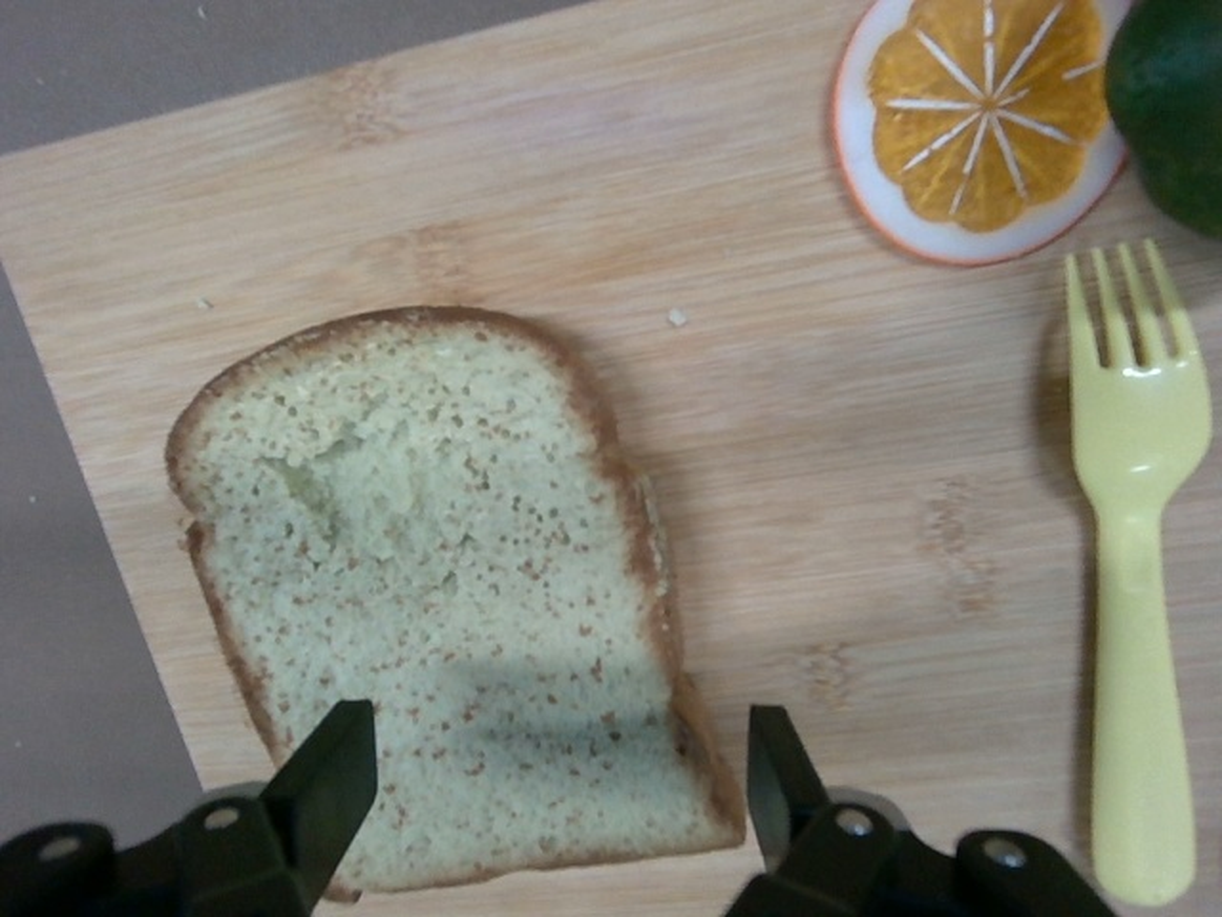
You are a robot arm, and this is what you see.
I'm wondering whether the slice is less wide than 17 cm. Return a boolean.
Answer:
true
Depth to the yellow fork, please. I need it in cm. Answer in a sentence.
Answer:
The camera is separated from the yellow fork by 15.9 cm.
Camera distance of the slice? I need it in cm. Tell me briefly.
Answer:
The slice lies at roughly 17.4 cm from the camera.
how far the slice at x=440, y=593 from the yellow fork at x=1137, y=574
I need it in cm. Answer in a sentence.
Answer:
The slice and the yellow fork sit about 15.6 cm from each other.
